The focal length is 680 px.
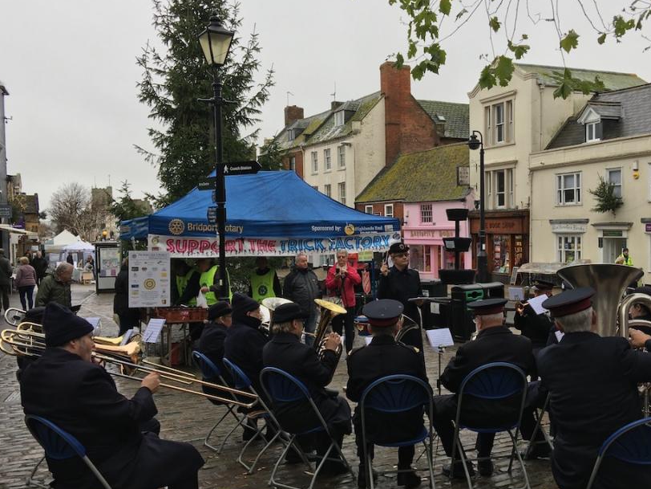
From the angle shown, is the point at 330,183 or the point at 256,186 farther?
the point at 330,183

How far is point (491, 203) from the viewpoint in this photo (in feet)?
121

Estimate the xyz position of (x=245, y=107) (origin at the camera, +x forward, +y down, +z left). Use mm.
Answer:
(20853, -4129, 2392)

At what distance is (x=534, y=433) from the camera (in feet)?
19.3

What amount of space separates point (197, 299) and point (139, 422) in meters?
7.76

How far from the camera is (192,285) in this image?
12047 mm

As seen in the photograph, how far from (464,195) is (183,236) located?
28.0 m

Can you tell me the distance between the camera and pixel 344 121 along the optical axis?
5229 cm

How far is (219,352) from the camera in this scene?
7045 millimetres

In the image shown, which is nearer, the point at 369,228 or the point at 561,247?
the point at 369,228

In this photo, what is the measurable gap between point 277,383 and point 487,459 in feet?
6.12

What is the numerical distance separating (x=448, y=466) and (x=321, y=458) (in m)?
1.11

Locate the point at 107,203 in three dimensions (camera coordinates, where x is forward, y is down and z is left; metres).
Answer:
(21.30, -1.24, 6.67)

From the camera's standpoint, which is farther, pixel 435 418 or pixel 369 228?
pixel 369 228

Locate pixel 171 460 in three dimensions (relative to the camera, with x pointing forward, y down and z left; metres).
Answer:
(4.33, 1.36, 0.97)

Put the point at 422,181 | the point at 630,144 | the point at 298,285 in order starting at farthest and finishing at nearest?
the point at 422,181 > the point at 630,144 > the point at 298,285

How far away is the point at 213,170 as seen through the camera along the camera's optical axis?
14.5 meters

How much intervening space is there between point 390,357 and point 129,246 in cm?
1703

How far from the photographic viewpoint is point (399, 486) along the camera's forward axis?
5.49 metres

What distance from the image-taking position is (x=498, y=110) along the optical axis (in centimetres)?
3665

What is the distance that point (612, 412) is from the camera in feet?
12.3

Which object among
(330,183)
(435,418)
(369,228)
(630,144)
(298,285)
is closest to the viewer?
(435,418)

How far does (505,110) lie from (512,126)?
105 cm
